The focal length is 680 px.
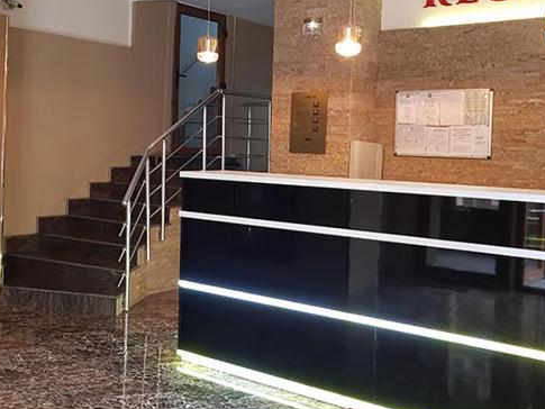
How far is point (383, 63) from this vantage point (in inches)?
265

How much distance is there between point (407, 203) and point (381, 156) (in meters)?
3.09

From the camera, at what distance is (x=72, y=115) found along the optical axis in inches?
304

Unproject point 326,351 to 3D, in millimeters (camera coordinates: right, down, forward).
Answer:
(317, 867, 4102)

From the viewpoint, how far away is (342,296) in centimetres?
403

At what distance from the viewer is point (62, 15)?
7.42 m

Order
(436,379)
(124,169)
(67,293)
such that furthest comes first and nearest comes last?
1. (124,169)
2. (67,293)
3. (436,379)

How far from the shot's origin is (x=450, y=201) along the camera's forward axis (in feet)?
11.9

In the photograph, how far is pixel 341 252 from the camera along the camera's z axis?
4019 mm

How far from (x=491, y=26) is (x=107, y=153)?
15.2 ft

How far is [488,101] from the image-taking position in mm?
6168

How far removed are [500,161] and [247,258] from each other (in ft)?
9.43

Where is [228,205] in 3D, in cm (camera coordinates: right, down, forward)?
(-29, 0, 451)

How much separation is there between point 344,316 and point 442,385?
2.17 ft

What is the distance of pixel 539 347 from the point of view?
3.39 meters

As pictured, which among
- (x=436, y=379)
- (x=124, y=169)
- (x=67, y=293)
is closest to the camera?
(x=436, y=379)

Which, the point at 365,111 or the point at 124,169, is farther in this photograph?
the point at 124,169

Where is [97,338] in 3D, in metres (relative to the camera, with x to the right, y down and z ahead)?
(-1.39, 1.06, 5.38)

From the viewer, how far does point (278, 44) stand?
6.83m

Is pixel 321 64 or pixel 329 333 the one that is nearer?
pixel 329 333

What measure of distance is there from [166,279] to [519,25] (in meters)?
4.20

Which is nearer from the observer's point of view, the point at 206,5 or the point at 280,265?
the point at 280,265

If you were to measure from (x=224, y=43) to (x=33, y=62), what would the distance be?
330 centimetres
